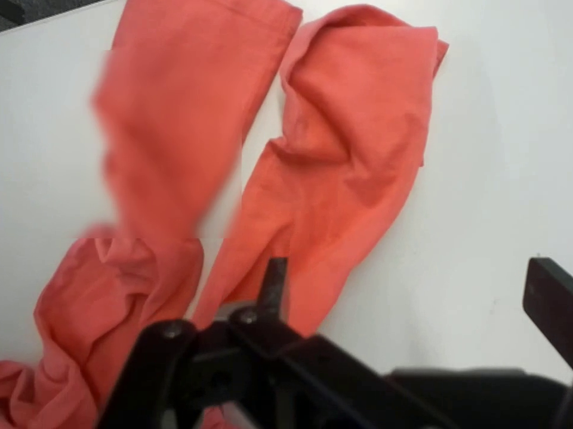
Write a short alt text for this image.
A robot gripper hovers over crumpled coral-red fabric on a white surface.

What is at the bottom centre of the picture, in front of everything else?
A black gripper

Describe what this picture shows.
Seen from above, a reddish-coral piece of fabric lies bunched and folded on a white tabletop, with black gripper parts along the bottom and right edges.

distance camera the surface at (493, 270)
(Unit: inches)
12

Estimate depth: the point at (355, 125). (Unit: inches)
11

